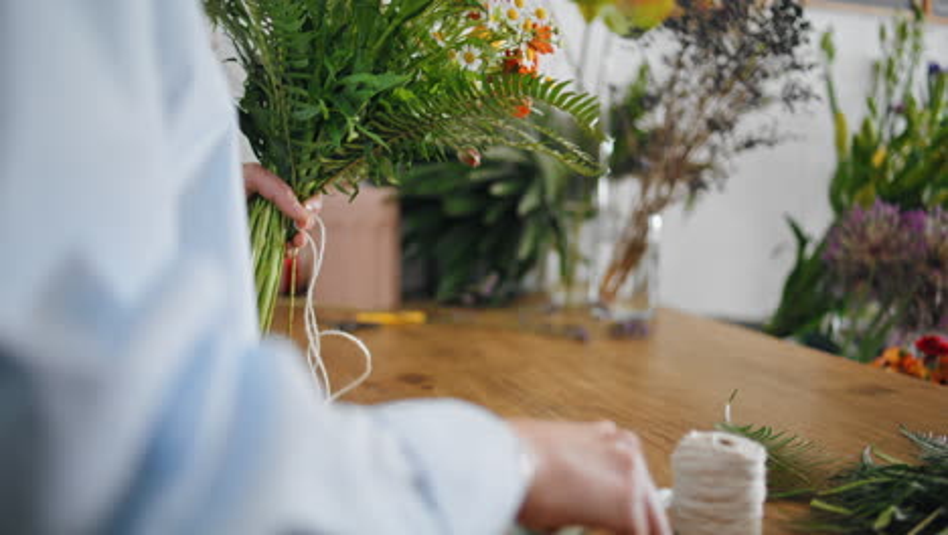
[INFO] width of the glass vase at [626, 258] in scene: 0.08m.
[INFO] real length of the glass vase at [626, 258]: 0.20m.
